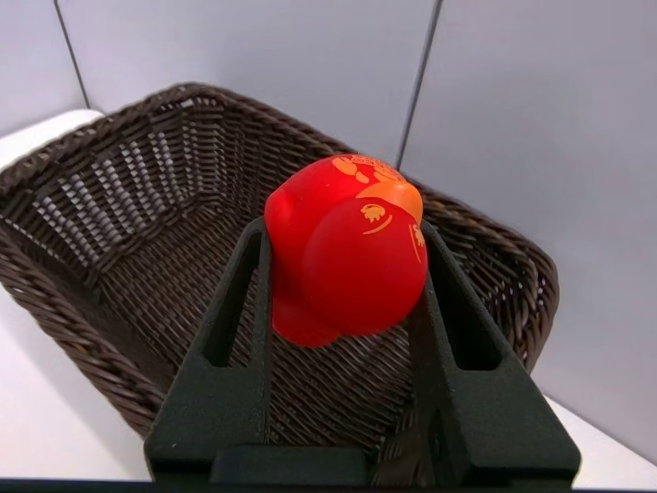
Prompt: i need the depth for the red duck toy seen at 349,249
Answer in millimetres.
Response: about 92 mm

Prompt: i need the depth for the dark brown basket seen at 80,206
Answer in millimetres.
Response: about 294 mm

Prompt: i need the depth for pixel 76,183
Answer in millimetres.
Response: about 288 mm

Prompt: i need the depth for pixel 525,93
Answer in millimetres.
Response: about 214 mm

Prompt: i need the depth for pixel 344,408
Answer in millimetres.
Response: about 274 mm

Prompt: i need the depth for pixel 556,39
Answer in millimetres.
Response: about 195 mm

